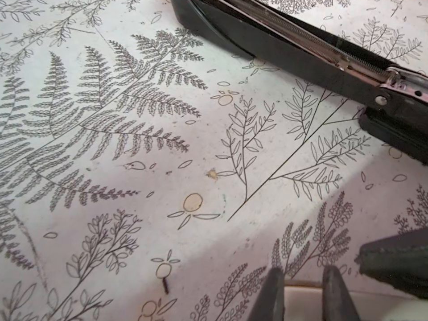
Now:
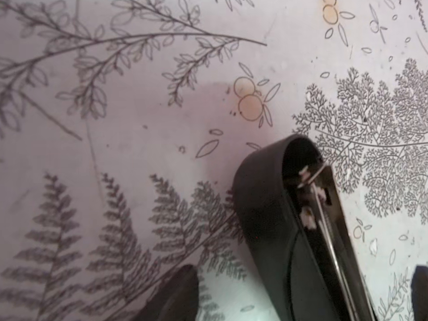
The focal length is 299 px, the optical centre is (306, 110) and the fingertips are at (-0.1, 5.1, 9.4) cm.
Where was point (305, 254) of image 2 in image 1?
[212, 11]
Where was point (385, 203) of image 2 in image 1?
[298, 6]
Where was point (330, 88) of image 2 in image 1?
out of view
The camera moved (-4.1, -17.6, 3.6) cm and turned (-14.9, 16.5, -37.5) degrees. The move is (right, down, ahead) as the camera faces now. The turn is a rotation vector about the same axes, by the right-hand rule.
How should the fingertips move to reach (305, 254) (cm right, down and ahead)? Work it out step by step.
Match in image 1: (212, 11)
Lens distortion: small
With the camera's turn undone = (212, 11) rotated by (14.9, -16.5, 37.5) degrees = (225, -182)
Shift in y = -182 − 254 = -436 px
Pixels from centre = -182 − 110 = -292 px
Depth = (focal length × move down − pixels from centre × move ahead) ÷ shift = (299 × (-17.6) − (-292) × 3.6) ÷ (-436) = (-5262.4 − (-1051.2)) ÷ (-436) = -4211.2 ÷ (-436) = 9.7 cm
Right of the camera ≈ 0.0 cm
Down from the camera ≈ 4.4 cm
From the fingertips = (right, down, depth) − fingertips = (0.0, 4.4, 9.7) − (-0.1, 5.1, 9.4) = (0.1, -0.7, 0.3) cm
If I closed now, would that point be between the fingertips? maybe
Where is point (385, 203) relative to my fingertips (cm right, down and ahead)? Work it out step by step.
Match in image 1: (298, 6)
Lens distortion: small
With the camera's turn undone = (298, 6) rotated by (14.9, -16.5, 37.5) degrees = (312, -99)
Shift in y = -99 − 203 = -302 px
Pixels from centre = -99 − 110 = -209 px
Depth = (focal length × move down − pixels from centre × move ahead) ÷ shift = (299 × (-17.6) − (-209) × 3.6) ÷ (-302) = (-5262.4 − (-752.4)) ÷ (-302) = -4510 ÷ (-302) = 14.9 cm
Right of the camera ≈ 3.9 cm
Down from the camera ≈ 4.4 cm
From the fingertips = (right, down, depth) − fingertips = (3.9, 4.4, 14.9) − (-0.1, 5.1, 9.4) = (4.0, -0.7, 5.5) cm
If I closed now, would that point be between the fingertips? no
